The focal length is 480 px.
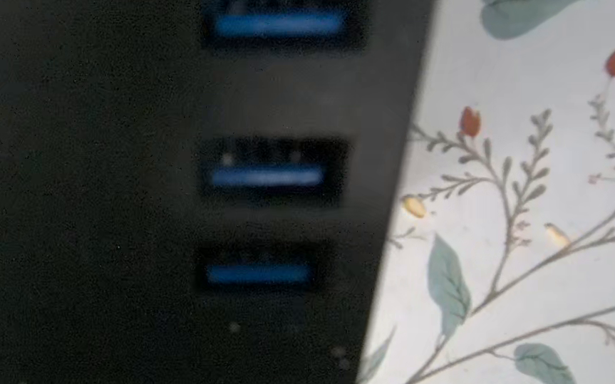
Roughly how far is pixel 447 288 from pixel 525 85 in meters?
0.06

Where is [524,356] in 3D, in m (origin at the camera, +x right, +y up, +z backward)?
(0.062, -0.048, -0.167)

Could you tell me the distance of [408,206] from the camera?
15.5cm

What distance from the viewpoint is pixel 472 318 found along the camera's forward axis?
162 millimetres

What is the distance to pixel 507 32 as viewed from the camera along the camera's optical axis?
0.523 ft

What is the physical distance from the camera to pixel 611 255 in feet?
0.56

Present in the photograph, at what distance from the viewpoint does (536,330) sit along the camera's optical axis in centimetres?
16.8

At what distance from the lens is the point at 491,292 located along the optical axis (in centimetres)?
16.3

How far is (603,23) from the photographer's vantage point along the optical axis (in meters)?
0.17

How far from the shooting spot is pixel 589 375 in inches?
6.82

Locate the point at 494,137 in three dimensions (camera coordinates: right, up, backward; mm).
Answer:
(48, 12, -160)

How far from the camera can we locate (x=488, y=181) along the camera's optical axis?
161 millimetres

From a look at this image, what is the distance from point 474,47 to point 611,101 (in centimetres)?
4.1

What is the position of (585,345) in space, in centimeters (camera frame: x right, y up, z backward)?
(8.0, -4.5, -17.2)
